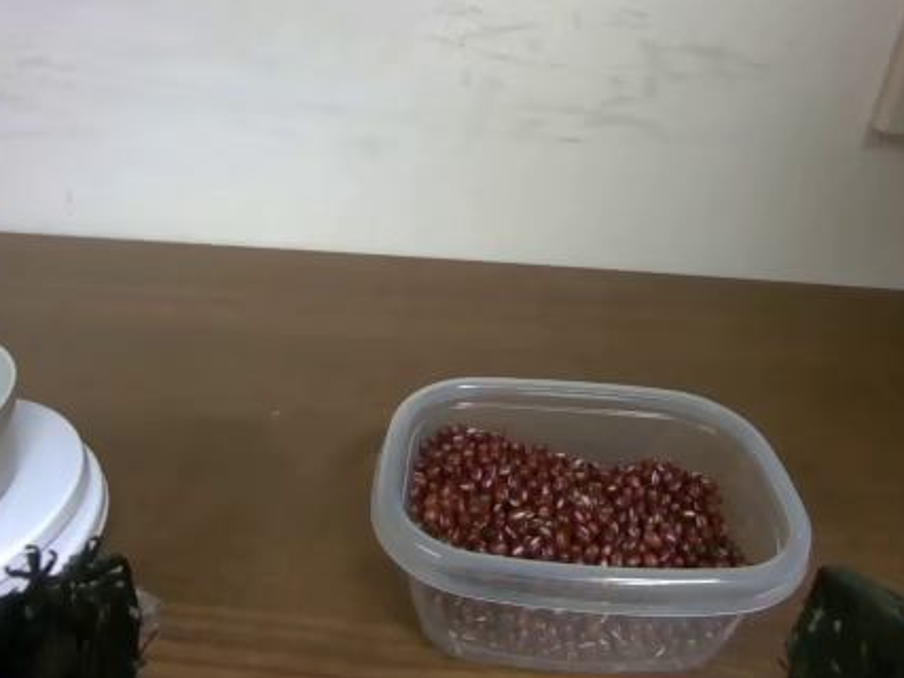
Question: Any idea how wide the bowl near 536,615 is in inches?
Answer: 6.2 in

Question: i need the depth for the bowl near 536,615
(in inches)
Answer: 9.6 in

